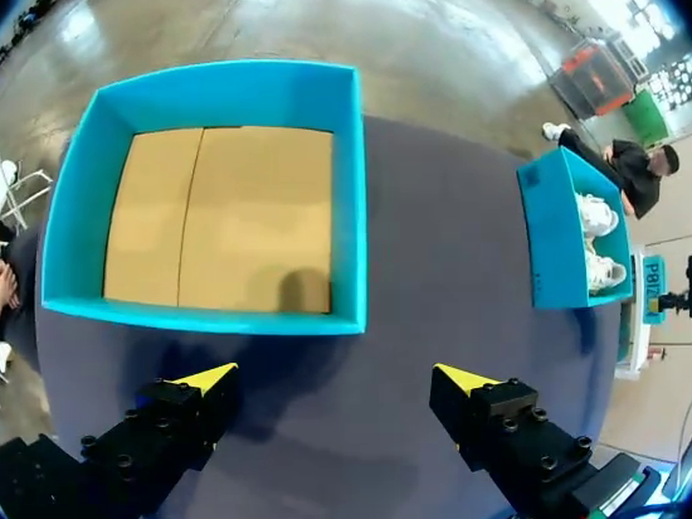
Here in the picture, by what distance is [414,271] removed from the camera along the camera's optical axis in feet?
1.283

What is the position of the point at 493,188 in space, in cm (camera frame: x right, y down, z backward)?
(29.3, -14.2, -45.5)

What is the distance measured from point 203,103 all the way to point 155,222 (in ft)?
0.605

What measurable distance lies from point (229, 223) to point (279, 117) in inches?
6.85

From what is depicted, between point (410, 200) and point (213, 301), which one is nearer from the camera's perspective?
point (213, 301)

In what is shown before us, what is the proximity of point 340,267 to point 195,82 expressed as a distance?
305mm

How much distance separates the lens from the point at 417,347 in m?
0.375

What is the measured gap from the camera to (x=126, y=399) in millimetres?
264

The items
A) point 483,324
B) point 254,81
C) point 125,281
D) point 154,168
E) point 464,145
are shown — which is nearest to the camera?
point 254,81

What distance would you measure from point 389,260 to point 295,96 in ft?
0.877

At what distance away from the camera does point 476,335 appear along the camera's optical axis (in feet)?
1.314

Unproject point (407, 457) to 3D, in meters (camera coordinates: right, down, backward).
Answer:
(0.105, 0.329, -0.345)

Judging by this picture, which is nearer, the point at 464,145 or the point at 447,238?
the point at 447,238

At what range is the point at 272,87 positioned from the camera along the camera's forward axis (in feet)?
0.926

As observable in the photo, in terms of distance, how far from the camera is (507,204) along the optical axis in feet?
1.504

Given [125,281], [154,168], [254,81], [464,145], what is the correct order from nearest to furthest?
[254,81]
[125,281]
[154,168]
[464,145]

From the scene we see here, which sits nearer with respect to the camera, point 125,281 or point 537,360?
point 125,281

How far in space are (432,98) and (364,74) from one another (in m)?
0.472

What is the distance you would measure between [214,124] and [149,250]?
21.6 centimetres

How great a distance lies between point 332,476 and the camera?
1.041ft

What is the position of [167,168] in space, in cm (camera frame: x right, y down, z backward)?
(-27.1, -14.3, -32.4)

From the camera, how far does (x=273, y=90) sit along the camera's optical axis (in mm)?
287

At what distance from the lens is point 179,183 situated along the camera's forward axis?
326 millimetres
